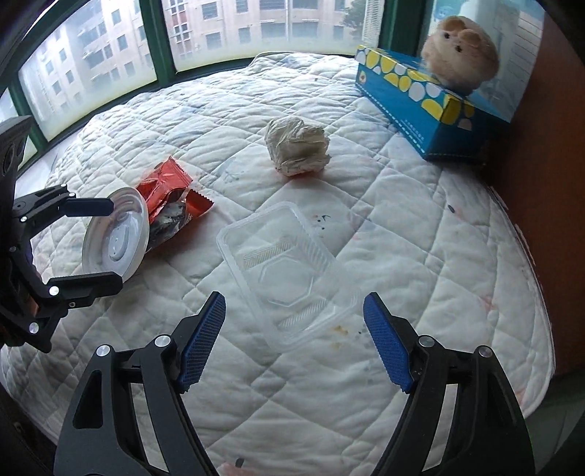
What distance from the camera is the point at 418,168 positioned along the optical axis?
216 mm

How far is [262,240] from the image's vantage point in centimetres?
17.3

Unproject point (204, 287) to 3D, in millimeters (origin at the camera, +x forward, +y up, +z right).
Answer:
(154, -37, -66)

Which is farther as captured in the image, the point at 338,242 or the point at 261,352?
the point at 338,242

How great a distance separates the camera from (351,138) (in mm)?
244

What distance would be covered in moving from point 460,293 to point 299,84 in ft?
1.31

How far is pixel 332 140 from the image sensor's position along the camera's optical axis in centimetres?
24.1

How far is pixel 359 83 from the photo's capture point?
1.034 ft

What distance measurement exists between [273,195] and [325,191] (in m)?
0.05

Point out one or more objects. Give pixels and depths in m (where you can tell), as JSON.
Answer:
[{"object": "crumpled white paper ball", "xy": [297, 150], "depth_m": 0.179}, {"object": "clear plastic tray", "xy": [285, 263]}, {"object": "quilted cover", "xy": [420, 227], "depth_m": 0.176}]

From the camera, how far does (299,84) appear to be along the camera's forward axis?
1.133 ft

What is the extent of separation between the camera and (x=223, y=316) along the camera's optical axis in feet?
0.37

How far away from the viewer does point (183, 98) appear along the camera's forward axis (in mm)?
346

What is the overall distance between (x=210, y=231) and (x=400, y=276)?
15.5 cm

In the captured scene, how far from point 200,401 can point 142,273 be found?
0.11m

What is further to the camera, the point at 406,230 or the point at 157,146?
the point at 157,146

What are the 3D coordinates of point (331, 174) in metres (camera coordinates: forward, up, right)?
(0.211, 0.060, 0.036)

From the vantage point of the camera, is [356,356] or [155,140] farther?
[155,140]
